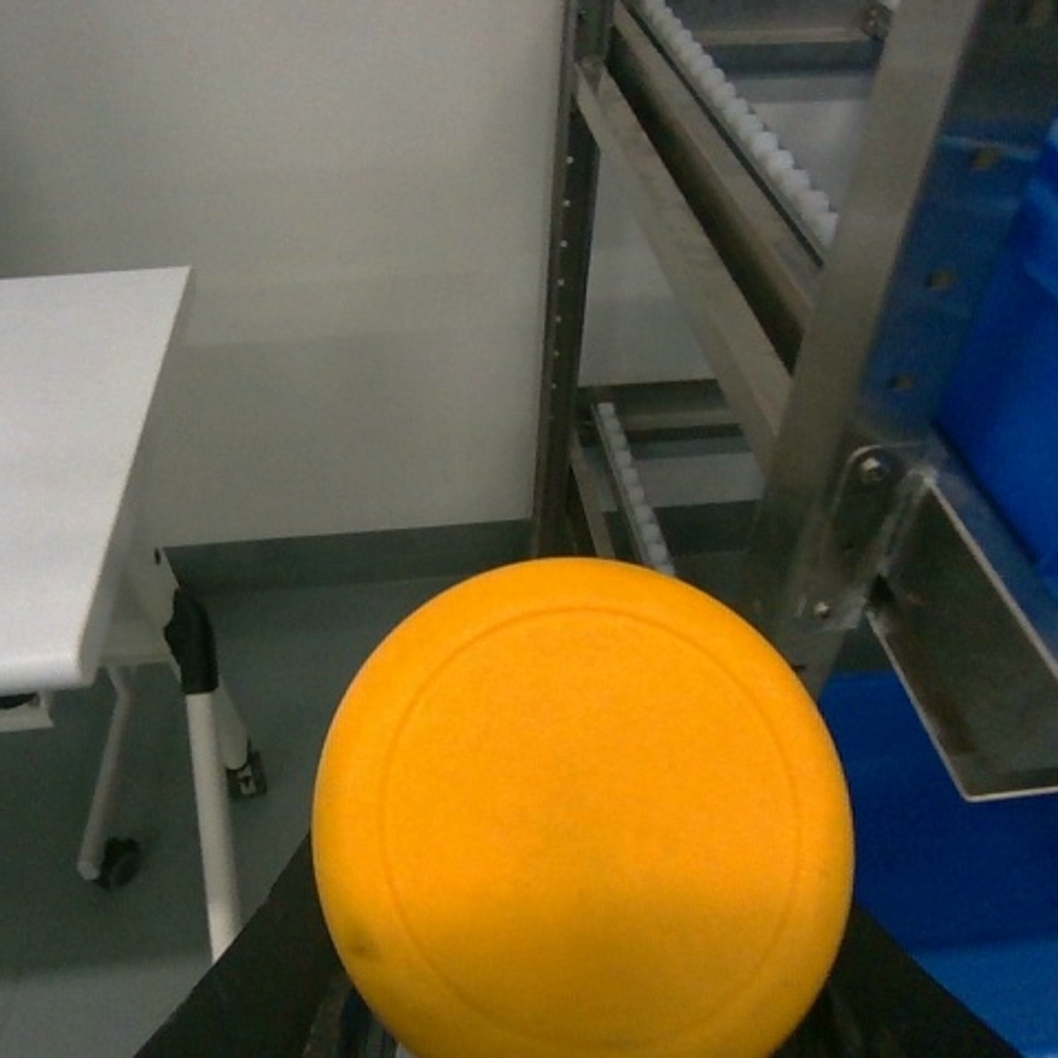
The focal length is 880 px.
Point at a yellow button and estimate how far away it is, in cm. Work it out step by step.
Pixel: (585, 803)
Edge pixels: (314, 807), (849, 807)
Size in pixels = 849 − 314 = 535 px
Physical size ≈ 4.0 cm
Depth = focal length × physical size ÷ size in pixels = 880 × 4.0 ÷ 535 = 6.6 cm
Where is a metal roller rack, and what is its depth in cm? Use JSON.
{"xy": [856, 331], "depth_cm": 39.8}
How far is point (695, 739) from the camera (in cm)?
6.6
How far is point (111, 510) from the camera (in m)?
0.549
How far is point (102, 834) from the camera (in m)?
1.127
